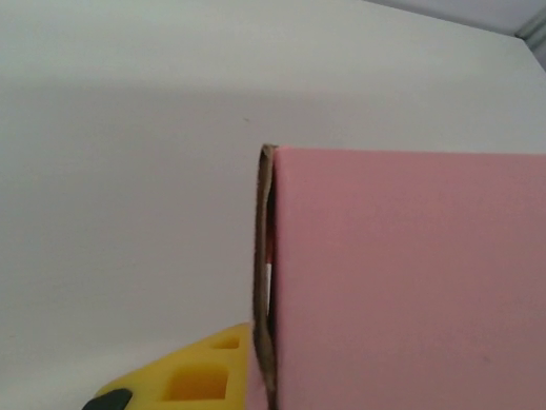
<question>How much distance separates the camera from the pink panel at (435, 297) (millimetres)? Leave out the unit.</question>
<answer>57</answer>
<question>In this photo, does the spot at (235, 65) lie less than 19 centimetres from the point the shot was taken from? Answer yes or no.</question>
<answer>no</answer>
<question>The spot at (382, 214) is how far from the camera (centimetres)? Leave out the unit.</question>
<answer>6.2</answer>
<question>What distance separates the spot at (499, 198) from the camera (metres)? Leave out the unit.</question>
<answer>0.063</answer>
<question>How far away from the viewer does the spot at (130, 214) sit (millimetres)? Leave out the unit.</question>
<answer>225</answer>
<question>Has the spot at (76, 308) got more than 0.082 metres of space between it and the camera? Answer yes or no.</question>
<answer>yes</answer>
